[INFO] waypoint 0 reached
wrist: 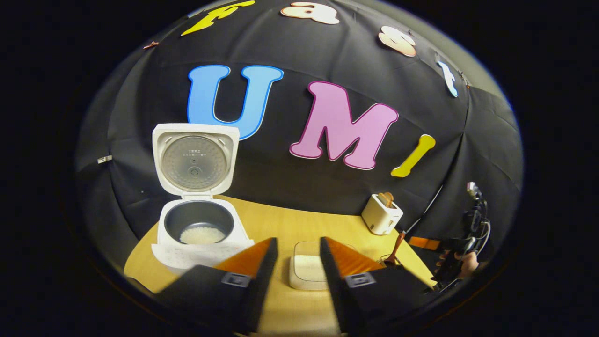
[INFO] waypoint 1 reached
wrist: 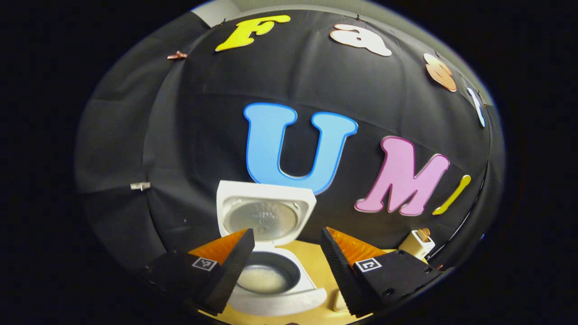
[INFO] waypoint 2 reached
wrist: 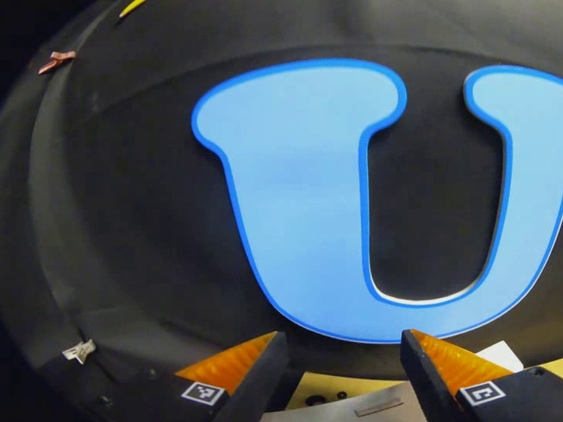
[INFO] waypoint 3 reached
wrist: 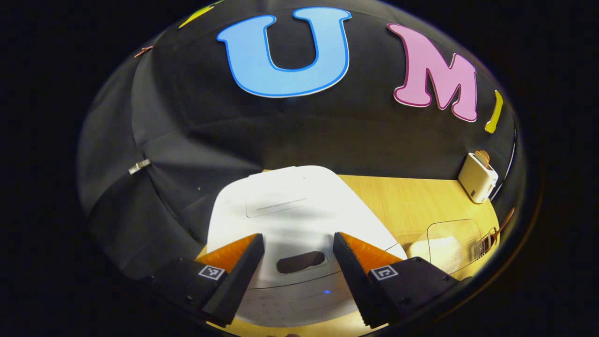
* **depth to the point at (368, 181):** 52.9 cm
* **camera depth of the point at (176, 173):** 45.4 cm
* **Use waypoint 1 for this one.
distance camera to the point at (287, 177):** 44.8 cm
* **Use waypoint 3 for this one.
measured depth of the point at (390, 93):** 26.9 cm
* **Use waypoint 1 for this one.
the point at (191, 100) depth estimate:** 41.2 cm
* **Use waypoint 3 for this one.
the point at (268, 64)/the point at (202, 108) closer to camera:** the point at (268, 64)
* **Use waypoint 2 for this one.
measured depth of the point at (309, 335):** 26.2 cm
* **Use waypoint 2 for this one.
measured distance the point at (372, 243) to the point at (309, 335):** 16.6 cm
